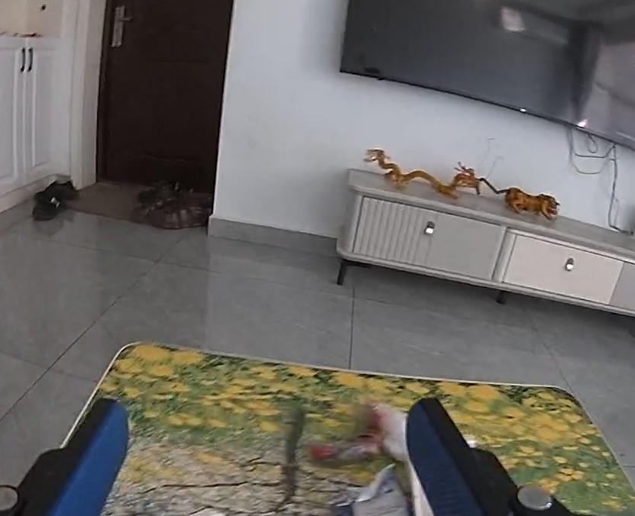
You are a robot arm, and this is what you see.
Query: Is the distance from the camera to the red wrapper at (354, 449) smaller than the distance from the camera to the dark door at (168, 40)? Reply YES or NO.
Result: YES
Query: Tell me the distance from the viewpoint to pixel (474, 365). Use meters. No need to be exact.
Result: ~1.48 meters
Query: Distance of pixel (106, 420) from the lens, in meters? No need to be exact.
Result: ~0.09 meters
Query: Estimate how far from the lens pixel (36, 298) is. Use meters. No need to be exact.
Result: ~1.40 meters
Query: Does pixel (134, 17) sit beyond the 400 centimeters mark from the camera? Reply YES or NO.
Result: NO
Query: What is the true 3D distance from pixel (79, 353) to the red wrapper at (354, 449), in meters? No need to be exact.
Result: ~1.05 meters
